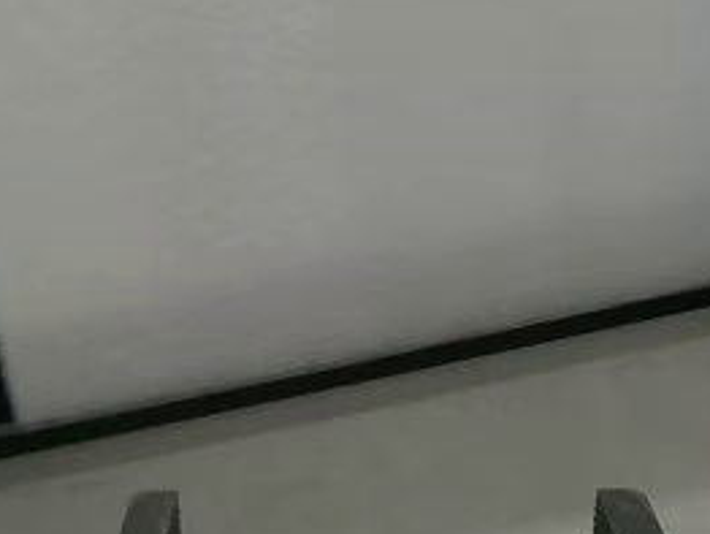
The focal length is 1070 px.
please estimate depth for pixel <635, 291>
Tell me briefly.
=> From the lens, pixel <635, 291> is about 572 mm away.
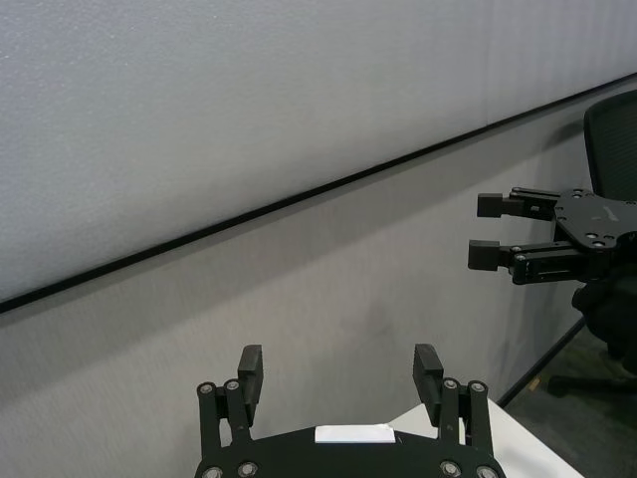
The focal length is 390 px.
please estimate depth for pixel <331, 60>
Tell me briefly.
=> From the lens, pixel <331, 60> is about 535 mm away.
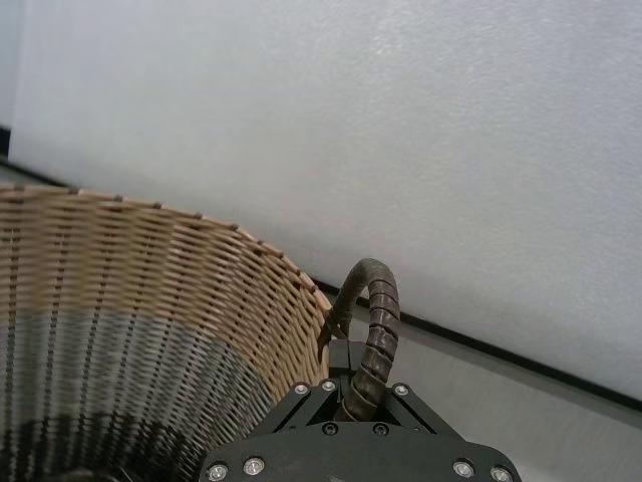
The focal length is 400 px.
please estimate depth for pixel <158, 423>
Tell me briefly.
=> From the lens, pixel <158, 423> is about 399 mm away.
